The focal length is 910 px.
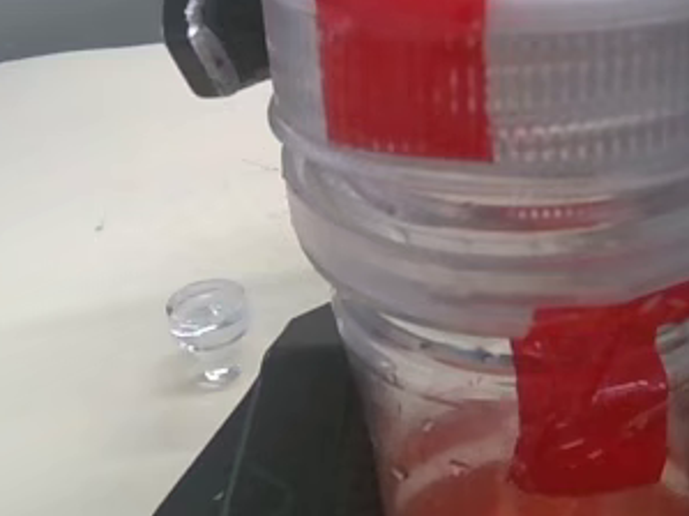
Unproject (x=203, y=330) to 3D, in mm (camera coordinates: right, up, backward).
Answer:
(-48, -25, -321)

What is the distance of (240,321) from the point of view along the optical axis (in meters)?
0.324

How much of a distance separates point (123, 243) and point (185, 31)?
358 millimetres

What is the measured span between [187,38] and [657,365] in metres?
0.040

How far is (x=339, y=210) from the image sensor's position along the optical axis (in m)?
0.061

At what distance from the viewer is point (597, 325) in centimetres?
5.7

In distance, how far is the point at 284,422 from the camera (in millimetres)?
68

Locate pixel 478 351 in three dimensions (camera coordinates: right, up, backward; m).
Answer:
(0.009, -0.006, -0.061)

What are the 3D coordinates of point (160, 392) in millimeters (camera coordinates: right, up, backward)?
(-63, -46, -324)

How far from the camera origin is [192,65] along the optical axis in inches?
2.65

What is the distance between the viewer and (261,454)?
0.066 m

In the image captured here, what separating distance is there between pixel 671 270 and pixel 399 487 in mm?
28

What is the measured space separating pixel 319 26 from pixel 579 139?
0.059 feet

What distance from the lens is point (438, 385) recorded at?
0.064 metres

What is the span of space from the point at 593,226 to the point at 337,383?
0.026 metres

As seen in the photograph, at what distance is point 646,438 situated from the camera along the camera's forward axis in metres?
0.062

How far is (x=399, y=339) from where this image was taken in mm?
65

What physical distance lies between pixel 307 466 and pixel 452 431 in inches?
0.42
